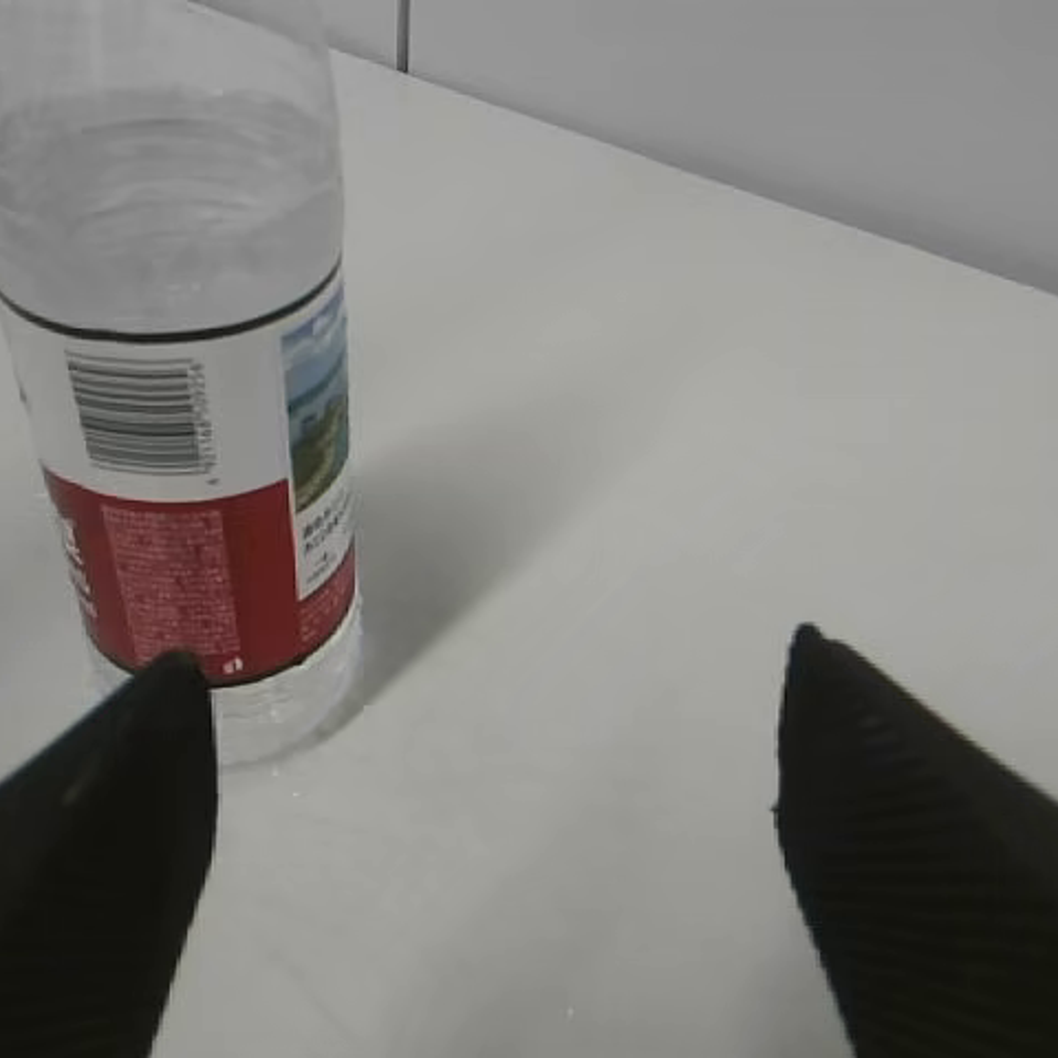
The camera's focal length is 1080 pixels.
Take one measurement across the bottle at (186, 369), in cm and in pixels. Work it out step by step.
Real size ~ 5.8 cm
Edges: (20, 390), (344, 351)
Apparent size = sqrt((344 - 20)**2 + (390 - 351)**2) = 326 px
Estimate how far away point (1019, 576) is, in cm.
32.9
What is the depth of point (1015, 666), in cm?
30.0
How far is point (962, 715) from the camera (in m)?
0.29
